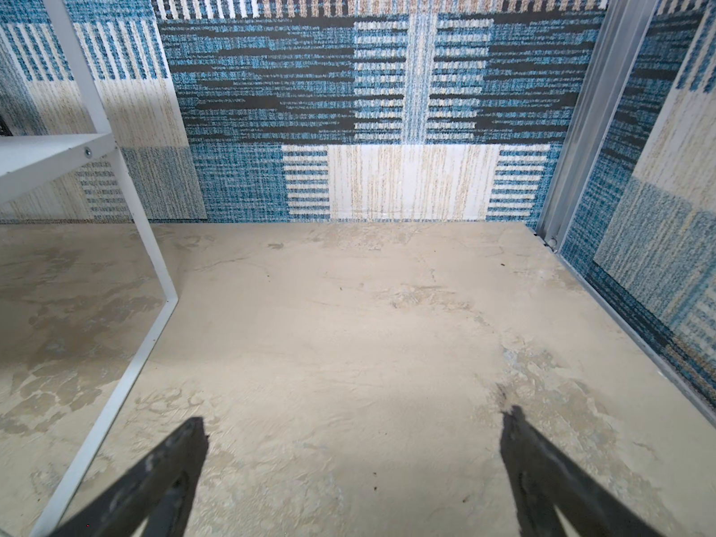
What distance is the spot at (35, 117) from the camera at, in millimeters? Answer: 439 mm from the camera.
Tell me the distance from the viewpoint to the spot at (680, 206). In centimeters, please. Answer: The camera is 30.4 cm from the spot at (680, 206).
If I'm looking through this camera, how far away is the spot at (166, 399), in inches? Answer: Roughly 9.3 in from the viewpoint.
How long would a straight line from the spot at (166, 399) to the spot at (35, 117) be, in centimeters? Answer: approx 49.3 cm
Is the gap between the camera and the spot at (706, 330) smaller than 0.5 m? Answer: yep
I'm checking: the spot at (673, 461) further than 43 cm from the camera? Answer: nope
